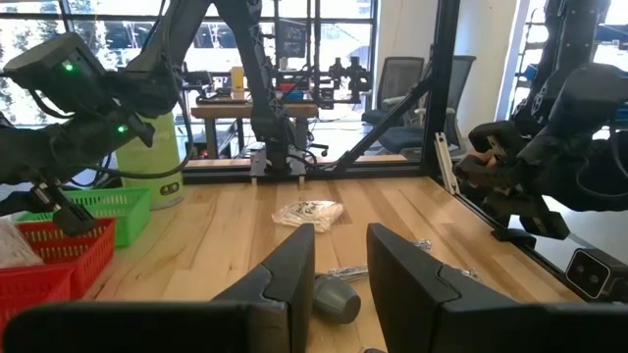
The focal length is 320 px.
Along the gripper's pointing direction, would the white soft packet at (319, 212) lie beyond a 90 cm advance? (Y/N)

N

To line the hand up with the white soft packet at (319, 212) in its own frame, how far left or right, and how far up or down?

0.6 cm left / 18.3 cm down

